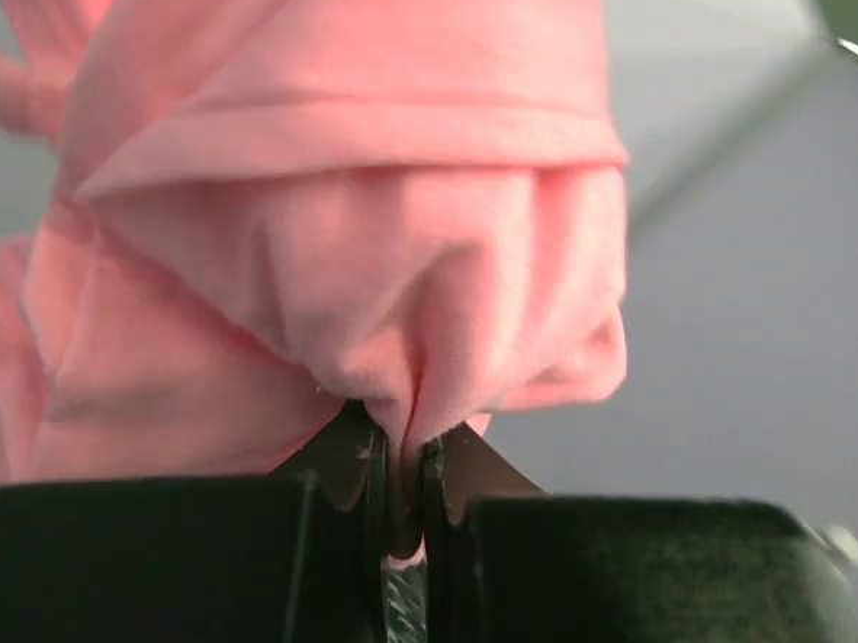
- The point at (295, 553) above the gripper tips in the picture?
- no
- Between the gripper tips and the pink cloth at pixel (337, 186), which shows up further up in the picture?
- the pink cloth at pixel (337, 186)
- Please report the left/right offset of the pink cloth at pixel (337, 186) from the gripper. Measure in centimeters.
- 1.3 cm to the left
